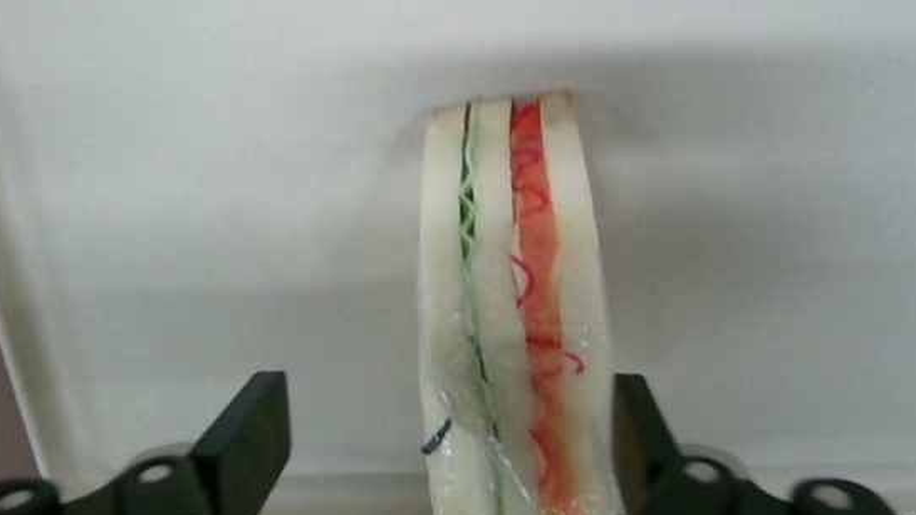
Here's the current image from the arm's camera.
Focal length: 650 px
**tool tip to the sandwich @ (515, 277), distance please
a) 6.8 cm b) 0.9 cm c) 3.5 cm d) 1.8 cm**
c

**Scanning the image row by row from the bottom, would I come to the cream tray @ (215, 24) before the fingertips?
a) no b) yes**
a

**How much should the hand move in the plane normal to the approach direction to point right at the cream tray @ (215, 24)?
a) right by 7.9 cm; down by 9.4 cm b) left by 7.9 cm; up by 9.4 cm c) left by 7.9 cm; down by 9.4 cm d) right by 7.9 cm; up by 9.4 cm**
b

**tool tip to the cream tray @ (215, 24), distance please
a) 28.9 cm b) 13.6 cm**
b

